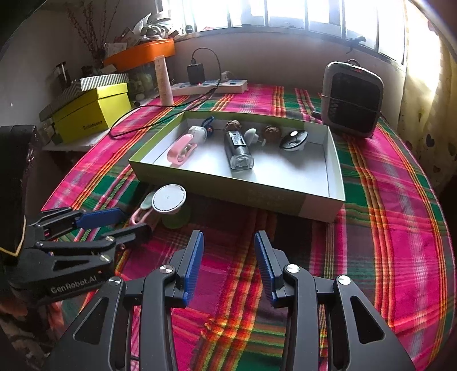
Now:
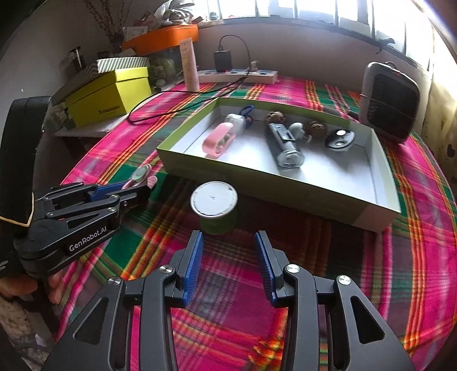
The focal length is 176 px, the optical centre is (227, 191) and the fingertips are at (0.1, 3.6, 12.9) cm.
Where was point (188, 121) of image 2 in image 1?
[157, 134]
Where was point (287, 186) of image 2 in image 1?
[235, 186]
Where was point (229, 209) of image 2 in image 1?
[179, 205]
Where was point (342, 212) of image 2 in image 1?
[283, 204]
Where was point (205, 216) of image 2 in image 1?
[160, 211]
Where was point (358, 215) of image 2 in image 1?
[300, 207]
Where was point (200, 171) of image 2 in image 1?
[163, 177]
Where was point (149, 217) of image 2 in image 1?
[124, 218]
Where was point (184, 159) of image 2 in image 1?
[152, 169]
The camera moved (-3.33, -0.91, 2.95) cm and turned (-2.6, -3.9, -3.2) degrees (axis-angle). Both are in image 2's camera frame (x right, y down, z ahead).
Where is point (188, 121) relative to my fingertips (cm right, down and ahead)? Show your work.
Match in image 1: (157, 134)
Lens distortion: too large to triangulate
Estimated depth ~ 20.3 cm
Right of the camera ~ -4.8 cm
Down from the camera ~ -8.8 cm
Offset = (right, down, depth) - fingertips = (-4.8, -8.8, 20.3) - (0.1, 3.6, 12.9) = (-4.9, -12.4, 7.4) cm
Between the fingers? no
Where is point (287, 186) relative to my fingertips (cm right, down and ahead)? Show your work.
Match in image 1: (235, 186)
Lens distortion: too large to triangulate
Estimated depth ~ 13.2 cm
Right of the camera ~ 4.7 cm
Down from the camera ~ -0.4 cm
Offset = (right, down, depth) - fingertips = (4.7, -0.4, 13.2) - (0.1, 3.6, 12.9) = (4.6, -4.0, 0.3) cm
Between the fingers? no
